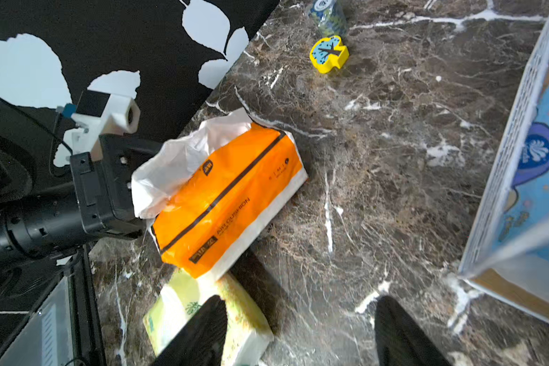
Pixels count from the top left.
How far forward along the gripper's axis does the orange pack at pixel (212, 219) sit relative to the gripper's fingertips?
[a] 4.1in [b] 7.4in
a
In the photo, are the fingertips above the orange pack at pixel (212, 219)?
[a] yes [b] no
b
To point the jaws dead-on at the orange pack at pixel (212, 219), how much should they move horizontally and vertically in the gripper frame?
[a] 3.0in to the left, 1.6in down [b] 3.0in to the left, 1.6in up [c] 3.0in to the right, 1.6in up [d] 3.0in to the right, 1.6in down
a
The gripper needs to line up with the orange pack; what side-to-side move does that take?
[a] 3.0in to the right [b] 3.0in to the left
b
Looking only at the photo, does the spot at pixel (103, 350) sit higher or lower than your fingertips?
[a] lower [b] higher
a
